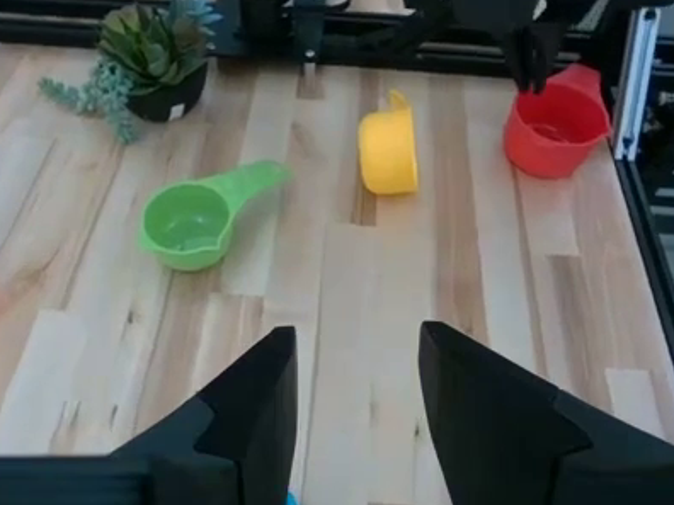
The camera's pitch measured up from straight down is 34 degrees.
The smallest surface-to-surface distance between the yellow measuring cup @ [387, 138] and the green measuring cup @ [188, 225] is 0.06 meters.
